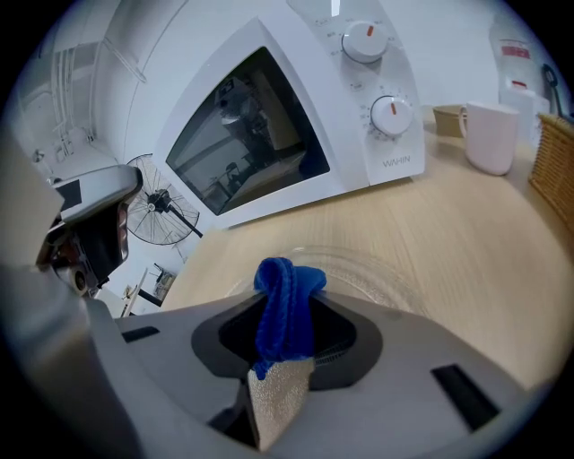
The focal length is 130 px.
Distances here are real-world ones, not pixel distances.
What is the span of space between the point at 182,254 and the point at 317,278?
2802mm

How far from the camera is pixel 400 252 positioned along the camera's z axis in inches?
4.26

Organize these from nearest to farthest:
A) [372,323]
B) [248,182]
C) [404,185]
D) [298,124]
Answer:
[372,323], [298,124], [404,185], [248,182]

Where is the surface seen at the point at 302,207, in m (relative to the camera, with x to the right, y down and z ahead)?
(0.024, -0.034, 0.244)

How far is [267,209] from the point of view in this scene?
0.813ft

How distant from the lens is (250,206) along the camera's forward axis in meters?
0.25

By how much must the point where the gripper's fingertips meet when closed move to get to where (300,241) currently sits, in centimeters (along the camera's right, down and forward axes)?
(2.3, -3.2, 8.1)

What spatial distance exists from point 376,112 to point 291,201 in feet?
0.54

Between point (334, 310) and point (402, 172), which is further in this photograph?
point (402, 172)

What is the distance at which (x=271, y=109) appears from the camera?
0.419 ft

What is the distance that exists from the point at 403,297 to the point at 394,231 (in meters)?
0.07

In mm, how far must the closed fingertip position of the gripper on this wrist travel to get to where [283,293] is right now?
15

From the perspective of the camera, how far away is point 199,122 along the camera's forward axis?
146 mm

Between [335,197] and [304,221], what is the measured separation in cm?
6.6

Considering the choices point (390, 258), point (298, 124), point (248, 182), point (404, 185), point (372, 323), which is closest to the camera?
point (372, 323)

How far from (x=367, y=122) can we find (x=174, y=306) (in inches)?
18.86

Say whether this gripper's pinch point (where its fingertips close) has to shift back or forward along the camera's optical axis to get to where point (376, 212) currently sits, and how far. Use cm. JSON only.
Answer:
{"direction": "forward", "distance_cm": 4.8}

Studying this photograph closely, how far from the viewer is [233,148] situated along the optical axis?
17.4 cm

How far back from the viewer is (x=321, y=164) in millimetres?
165

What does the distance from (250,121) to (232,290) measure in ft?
0.76

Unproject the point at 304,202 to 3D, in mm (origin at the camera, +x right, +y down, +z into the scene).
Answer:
(24, -39, 215)

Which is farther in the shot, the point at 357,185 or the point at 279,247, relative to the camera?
the point at 279,247

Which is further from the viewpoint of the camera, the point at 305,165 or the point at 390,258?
the point at 305,165

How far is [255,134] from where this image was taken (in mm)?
155

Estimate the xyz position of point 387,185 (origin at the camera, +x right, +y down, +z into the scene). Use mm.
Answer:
(146, -62, 174)

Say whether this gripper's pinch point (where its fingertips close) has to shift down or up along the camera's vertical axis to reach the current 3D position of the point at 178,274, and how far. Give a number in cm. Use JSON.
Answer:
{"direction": "down", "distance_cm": 9.9}

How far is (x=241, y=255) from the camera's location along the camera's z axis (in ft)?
0.77
